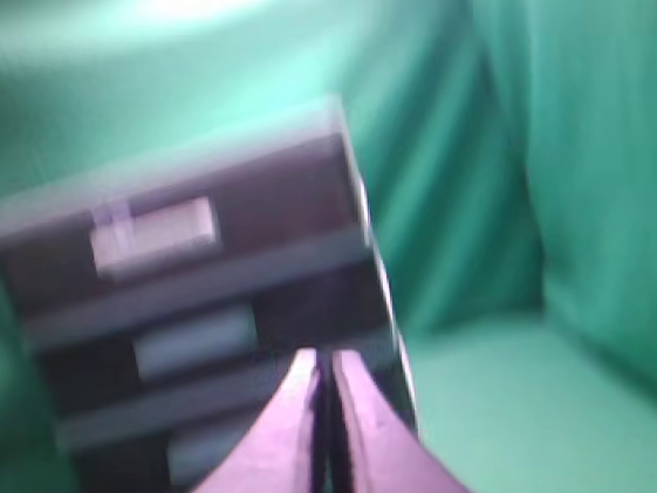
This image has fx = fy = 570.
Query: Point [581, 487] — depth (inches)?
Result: I'd estimate 19.0 in.
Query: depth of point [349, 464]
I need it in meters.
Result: Looks like 0.084 m.
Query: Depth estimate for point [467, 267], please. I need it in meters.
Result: Maybe 0.697 m.
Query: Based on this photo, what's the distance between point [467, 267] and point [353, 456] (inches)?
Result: My estimate is 25.1 in.
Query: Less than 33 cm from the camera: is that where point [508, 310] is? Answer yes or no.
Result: no
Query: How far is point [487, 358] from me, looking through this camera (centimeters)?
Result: Close to 73.0 cm.
